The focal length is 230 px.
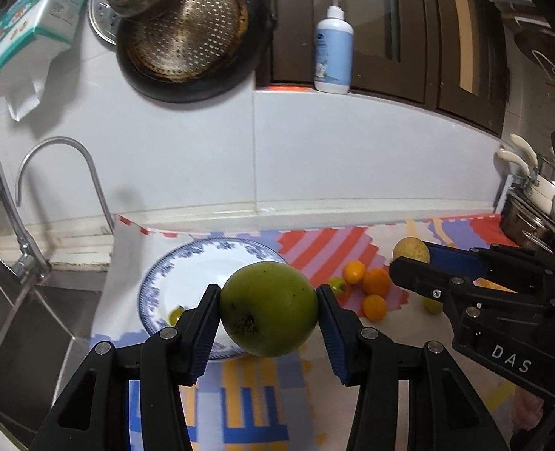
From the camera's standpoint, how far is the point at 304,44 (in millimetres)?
318

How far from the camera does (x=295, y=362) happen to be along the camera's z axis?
22.5 centimetres

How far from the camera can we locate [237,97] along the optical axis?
0.302 m

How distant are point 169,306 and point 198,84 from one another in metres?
0.301

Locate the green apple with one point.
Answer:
[269, 308]

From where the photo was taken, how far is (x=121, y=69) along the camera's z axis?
226 mm

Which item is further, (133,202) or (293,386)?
(133,202)

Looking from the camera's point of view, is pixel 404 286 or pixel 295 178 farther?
pixel 295 178

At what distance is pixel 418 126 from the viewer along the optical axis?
1.160 ft

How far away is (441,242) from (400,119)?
10.73 inches

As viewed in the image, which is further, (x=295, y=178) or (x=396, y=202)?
(x=396, y=202)

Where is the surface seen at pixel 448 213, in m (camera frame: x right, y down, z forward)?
(0.428, -0.031, 0.464)

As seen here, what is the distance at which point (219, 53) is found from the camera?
22.7 centimetres

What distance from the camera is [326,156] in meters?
0.374

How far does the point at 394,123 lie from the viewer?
13.72 inches

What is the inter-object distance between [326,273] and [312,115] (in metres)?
0.246

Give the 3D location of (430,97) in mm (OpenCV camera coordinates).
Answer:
(353, -292, 384)

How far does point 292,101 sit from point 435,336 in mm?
397
